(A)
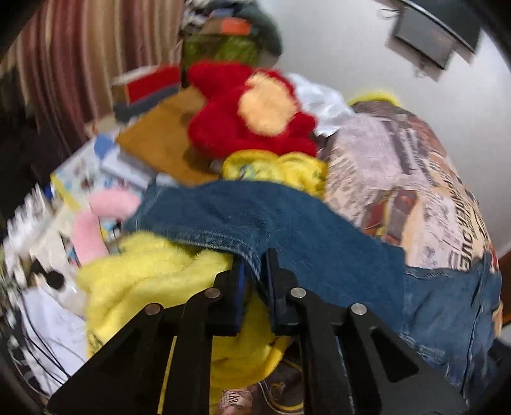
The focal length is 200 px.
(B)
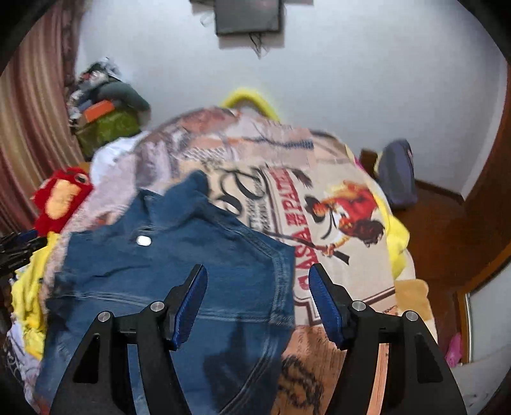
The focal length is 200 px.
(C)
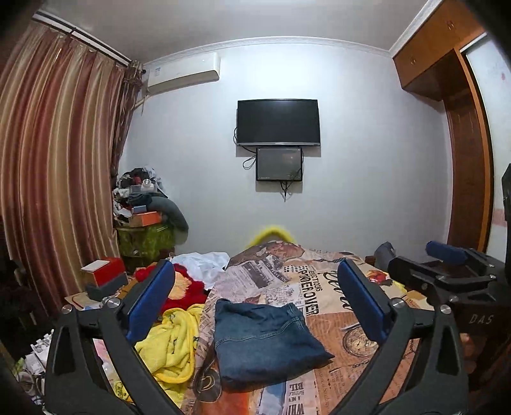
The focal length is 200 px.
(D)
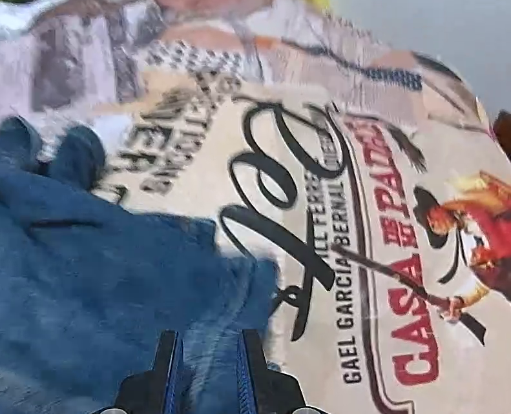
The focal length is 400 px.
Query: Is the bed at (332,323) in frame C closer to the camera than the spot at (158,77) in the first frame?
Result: yes
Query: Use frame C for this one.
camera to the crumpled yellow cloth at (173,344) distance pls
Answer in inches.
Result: 14.9in
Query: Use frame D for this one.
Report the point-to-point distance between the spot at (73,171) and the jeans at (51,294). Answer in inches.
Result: 4.4in
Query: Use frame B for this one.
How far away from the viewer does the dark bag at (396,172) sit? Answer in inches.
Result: 41.1in
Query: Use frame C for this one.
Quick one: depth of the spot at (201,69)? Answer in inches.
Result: 62.2in
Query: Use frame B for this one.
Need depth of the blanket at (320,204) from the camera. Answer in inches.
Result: 13.9in
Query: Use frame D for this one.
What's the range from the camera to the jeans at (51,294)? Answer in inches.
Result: 7.1in
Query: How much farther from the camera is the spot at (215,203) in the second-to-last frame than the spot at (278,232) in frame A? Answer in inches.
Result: 66.5in
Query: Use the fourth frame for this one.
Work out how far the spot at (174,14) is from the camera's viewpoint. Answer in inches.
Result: 20.0in
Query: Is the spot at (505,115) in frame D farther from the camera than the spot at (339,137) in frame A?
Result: yes
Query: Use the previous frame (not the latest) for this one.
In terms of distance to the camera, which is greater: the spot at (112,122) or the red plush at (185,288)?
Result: the spot at (112,122)
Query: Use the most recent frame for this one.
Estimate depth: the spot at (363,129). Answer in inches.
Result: 14.6in
